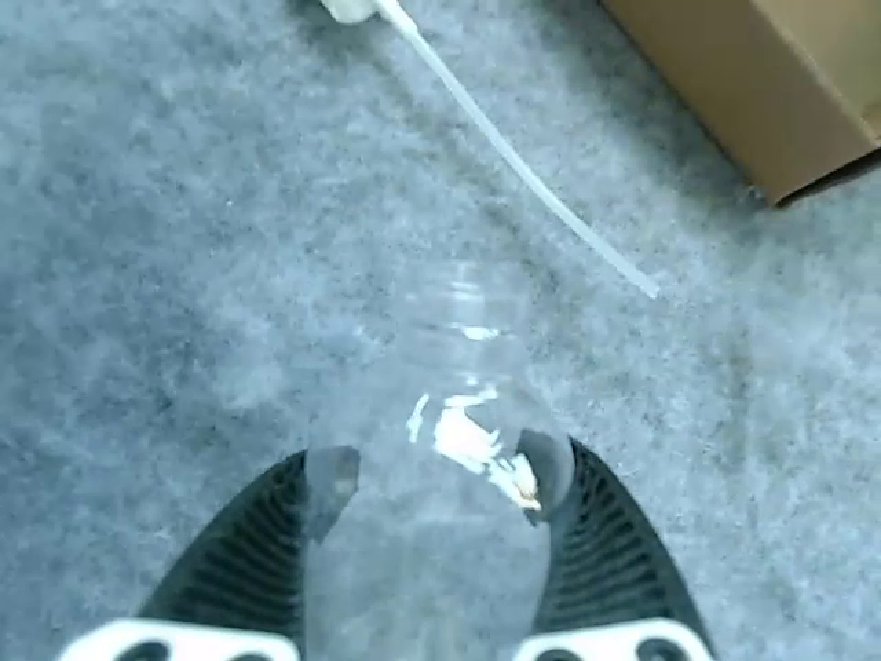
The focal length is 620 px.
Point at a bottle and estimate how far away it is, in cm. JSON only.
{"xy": [438, 478], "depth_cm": 10.4}
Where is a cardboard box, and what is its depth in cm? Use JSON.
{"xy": [778, 75], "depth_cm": 15.0}
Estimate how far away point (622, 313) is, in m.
0.166
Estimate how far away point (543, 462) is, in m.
0.108
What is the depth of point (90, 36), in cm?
15.2
